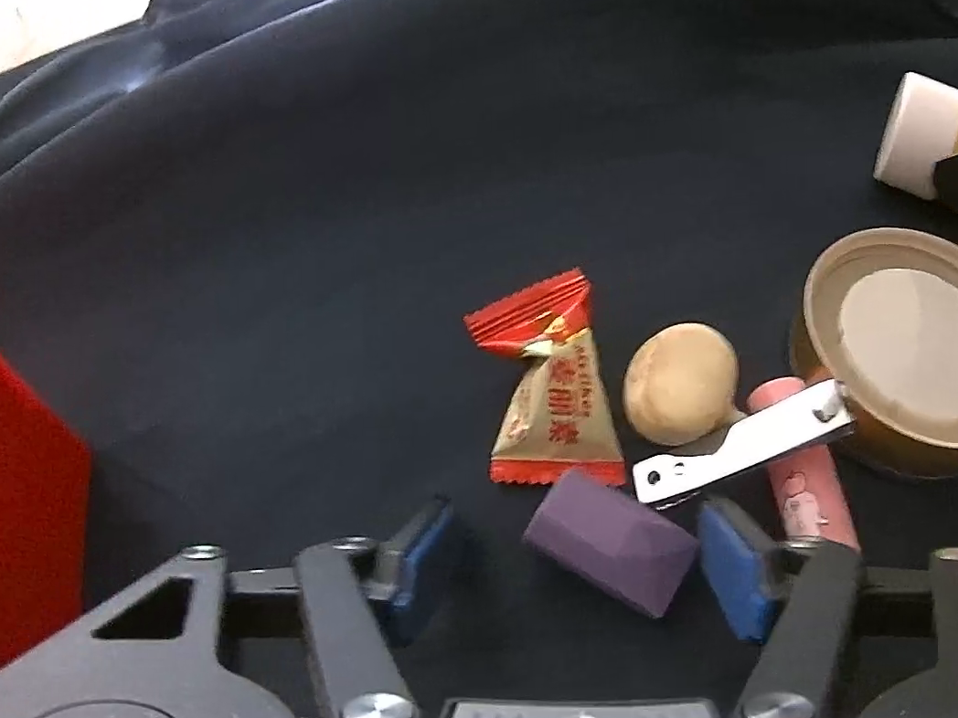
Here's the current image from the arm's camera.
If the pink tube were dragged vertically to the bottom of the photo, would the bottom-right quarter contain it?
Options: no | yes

yes

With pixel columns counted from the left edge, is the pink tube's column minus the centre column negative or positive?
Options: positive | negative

positive

